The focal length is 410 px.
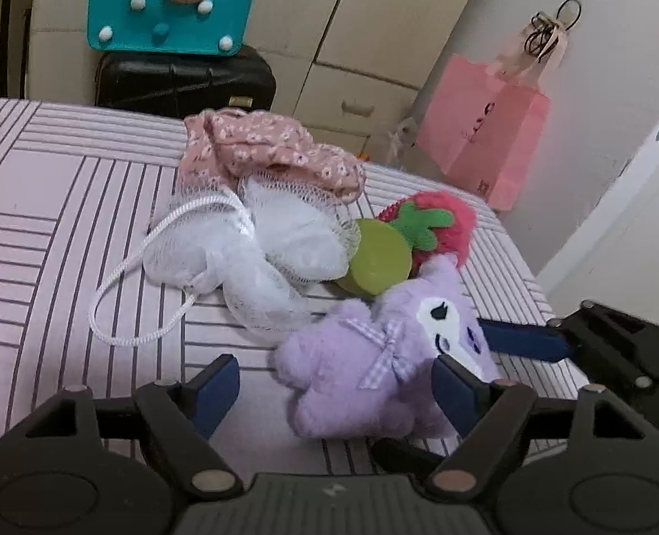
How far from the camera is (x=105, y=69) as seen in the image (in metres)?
0.593

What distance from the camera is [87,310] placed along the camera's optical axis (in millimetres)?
155

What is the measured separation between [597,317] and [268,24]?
0.917m

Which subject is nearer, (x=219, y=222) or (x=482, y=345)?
(x=219, y=222)

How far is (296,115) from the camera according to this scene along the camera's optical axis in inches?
41.51

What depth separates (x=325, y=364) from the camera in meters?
0.155

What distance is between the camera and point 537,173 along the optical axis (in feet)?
2.434

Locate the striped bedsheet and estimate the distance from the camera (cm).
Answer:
(52, 235), 17.1 cm

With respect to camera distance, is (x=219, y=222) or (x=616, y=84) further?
(x=616, y=84)

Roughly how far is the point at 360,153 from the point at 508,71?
1.769 ft

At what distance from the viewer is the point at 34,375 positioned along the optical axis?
0.126m

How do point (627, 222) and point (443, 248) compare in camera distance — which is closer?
point (443, 248)

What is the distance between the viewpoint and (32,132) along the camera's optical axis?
210 millimetres

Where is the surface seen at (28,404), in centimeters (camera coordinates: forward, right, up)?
(11.7, -11.2, -5.1)

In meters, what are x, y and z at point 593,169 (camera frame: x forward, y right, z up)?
(0.621, 0.480, 0.178)

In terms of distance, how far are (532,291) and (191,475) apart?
308 millimetres

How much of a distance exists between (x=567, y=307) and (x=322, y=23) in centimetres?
89.4

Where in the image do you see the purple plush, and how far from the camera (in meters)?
[385, 362], 0.159 meters

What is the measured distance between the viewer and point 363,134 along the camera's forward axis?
1171mm
